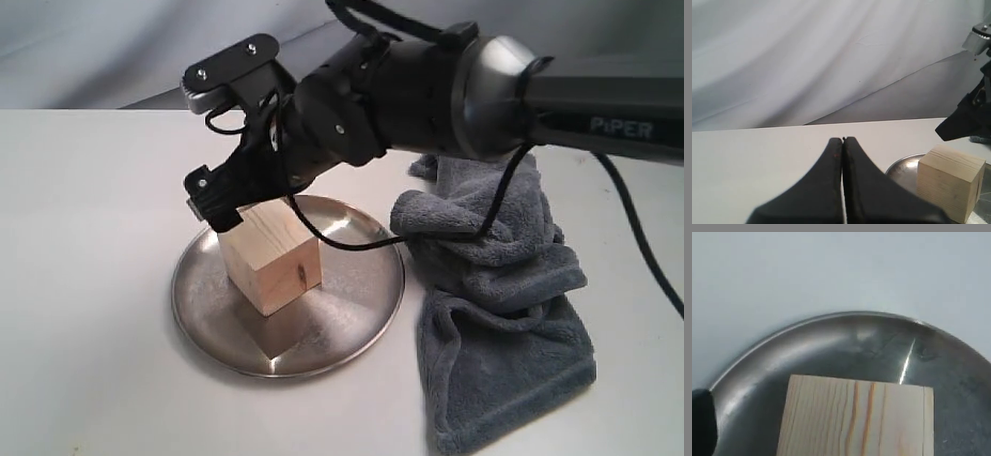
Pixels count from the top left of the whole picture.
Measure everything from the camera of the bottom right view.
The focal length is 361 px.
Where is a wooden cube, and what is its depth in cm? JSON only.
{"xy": [857, 415], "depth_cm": 18.3}
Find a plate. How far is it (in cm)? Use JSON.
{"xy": [845, 331], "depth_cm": 29.0}
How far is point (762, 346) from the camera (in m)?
0.272
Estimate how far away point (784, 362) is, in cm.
27.6
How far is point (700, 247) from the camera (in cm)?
31.2
